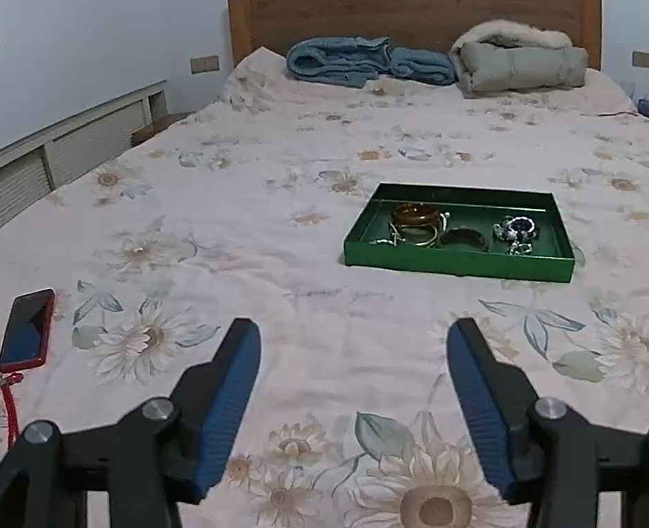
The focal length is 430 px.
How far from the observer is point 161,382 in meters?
0.410

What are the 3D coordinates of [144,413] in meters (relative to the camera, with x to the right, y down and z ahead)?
(-0.037, 0.032, 0.079)

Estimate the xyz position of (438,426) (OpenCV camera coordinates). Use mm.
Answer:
(93, 140, 335)

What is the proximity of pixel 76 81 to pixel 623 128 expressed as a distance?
2.057m

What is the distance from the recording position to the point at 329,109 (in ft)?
4.691

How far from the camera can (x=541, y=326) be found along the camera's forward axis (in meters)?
0.417

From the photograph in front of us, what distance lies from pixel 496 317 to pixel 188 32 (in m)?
2.194

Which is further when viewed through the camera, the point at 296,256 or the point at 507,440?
the point at 296,256

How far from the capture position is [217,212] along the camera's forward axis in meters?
0.751

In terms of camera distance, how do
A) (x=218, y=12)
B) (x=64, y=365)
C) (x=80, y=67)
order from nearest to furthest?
1. (x=64, y=365)
2. (x=80, y=67)
3. (x=218, y=12)

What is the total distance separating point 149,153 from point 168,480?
1.144 metres

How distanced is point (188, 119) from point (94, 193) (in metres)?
0.628

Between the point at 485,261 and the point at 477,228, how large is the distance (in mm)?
135

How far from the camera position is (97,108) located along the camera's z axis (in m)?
1.616

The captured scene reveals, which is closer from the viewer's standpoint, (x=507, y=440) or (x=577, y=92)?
(x=507, y=440)

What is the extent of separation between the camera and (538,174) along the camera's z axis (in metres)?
0.768

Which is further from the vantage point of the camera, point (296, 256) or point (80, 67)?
point (80, 67)

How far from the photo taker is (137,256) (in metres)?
0.630

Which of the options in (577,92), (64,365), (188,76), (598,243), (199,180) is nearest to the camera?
(64,365)

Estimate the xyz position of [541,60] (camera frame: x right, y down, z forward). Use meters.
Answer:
(0.811, -0.750, 1.316)

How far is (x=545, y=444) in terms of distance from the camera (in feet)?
0.232

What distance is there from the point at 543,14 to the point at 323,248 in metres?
1.806

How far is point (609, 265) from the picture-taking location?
0.483 m
